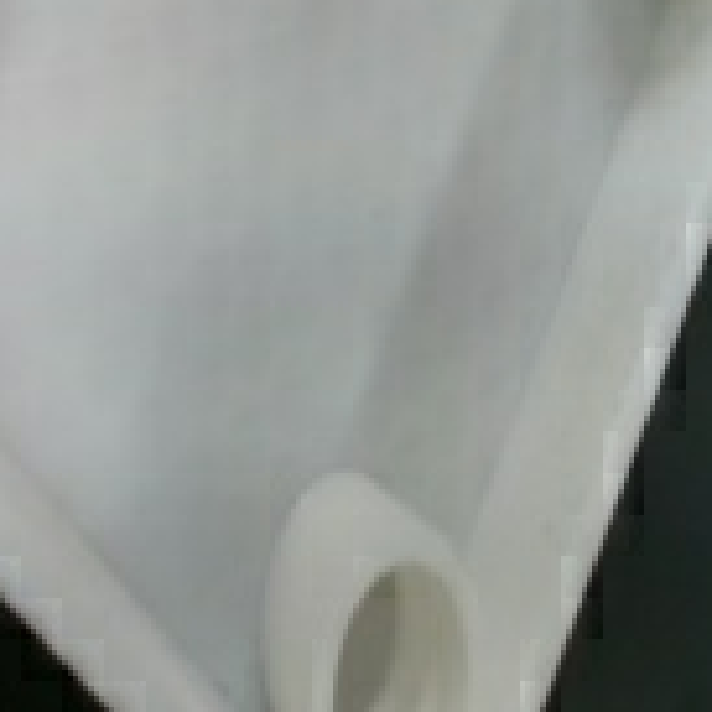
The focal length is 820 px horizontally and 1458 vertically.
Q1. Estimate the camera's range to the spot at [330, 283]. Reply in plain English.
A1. 15.8cm or so.

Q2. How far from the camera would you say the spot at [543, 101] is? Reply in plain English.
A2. Close to 17.7cm.

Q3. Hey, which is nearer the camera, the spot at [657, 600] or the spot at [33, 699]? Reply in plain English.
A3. It looks like the spot at [33, 699] is nearer.

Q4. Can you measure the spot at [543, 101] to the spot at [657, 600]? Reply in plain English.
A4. I'd say 7.4cm.

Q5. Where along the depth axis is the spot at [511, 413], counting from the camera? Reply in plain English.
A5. Around 17.8cm.

